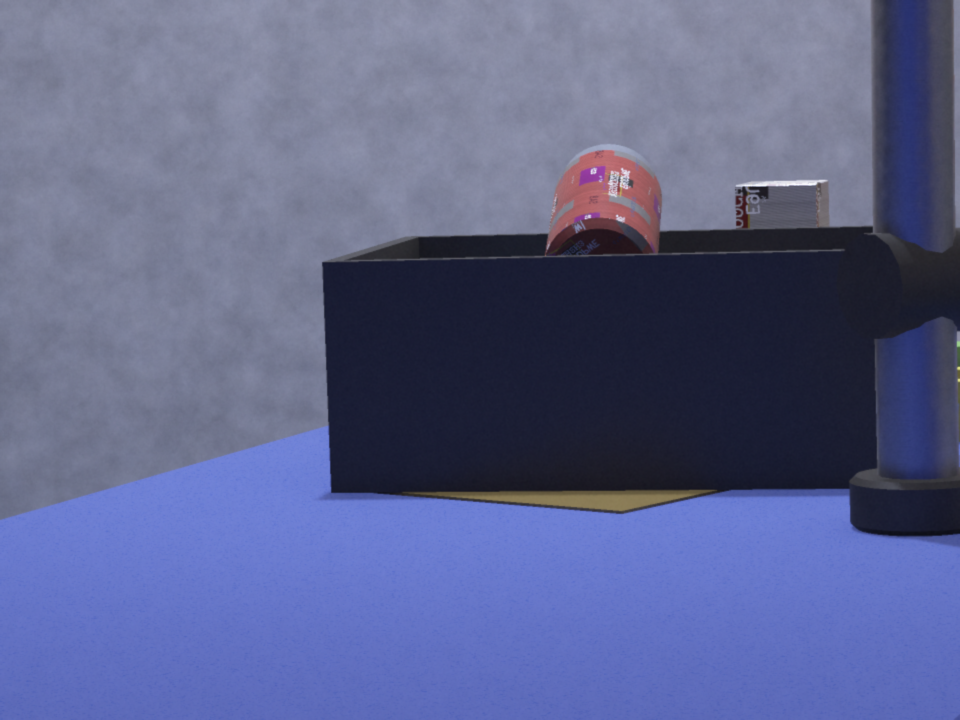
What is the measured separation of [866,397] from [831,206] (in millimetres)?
2776

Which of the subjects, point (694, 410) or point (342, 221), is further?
point (342, 221)

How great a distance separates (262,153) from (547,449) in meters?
2.75

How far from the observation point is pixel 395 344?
230.1cm

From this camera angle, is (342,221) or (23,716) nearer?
(23,716)

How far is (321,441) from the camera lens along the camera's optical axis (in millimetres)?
2655

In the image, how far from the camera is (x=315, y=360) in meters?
5.01

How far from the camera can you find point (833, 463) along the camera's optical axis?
225.1 cm

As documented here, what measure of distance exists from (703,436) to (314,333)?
2777 millimetres

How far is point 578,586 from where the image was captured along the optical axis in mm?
1893

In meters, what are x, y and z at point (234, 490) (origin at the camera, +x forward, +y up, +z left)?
(2.369, -0.098, 0.184)

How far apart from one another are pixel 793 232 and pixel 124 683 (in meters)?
1.02

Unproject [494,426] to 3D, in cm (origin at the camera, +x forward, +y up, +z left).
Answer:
(229.3, -4.8, -1.1)

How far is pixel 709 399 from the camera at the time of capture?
2.26 meters

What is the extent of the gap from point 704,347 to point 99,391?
2.86 metres

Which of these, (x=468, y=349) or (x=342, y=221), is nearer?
(x=468, y=349)

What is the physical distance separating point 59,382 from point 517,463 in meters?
2.81

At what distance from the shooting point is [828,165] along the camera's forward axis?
4.99 metres

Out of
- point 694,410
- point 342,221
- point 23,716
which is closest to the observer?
point 23,716

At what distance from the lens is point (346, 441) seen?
2315 mm

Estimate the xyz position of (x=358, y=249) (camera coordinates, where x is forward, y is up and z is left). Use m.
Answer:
(4.996, 0.175, 0.192)

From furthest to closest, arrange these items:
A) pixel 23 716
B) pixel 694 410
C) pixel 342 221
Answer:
pixel 342 221
pixel 694 410
pixel 23 716

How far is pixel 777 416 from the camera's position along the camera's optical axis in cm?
225.5
